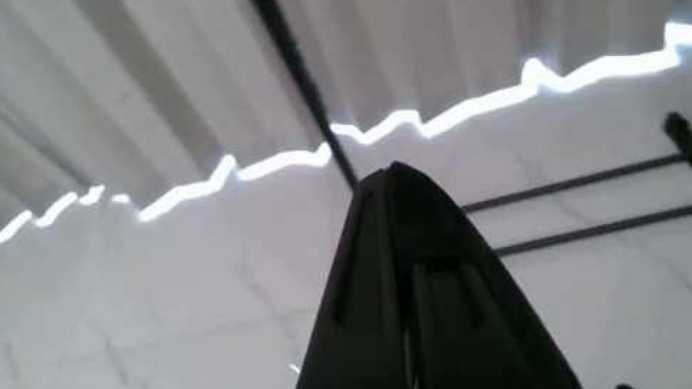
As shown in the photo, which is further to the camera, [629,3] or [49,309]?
[49,309]

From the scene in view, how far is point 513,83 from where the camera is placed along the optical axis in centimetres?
130.5

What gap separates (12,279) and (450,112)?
4.957 ft

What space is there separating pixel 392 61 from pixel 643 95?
65.3 cm

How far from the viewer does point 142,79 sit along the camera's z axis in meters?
1.289

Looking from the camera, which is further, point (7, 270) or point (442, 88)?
point (7, 270)

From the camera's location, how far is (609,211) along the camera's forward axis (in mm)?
1018

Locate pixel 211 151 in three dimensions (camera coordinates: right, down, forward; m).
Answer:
(-0.424, -0.135, 1.479)

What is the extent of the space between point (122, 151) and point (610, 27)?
143.5 centimetres

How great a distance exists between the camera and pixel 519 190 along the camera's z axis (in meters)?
1.138

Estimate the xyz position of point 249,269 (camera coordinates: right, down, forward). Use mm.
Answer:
(-258, 200, 1249)

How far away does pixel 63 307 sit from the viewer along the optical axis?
54.31 inches

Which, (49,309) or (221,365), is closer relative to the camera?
(221,365)

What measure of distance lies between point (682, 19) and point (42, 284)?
202.4 centimetres

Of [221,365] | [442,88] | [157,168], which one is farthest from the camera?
[157,168]

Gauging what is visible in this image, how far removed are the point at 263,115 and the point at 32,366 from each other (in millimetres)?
941

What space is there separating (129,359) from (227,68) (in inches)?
31.48

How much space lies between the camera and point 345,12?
116.9 centimetres

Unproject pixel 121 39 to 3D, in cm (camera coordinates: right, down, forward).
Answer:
(-58.0, -40.0, 120.4)

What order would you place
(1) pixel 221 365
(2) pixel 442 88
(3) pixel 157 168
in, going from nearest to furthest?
(1) pixel 221 365, (2) pixel 442 88, (3) pixel 157 168

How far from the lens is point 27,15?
3.763 ft

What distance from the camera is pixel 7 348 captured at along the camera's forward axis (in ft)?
4.410

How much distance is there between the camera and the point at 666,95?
1.163 metres
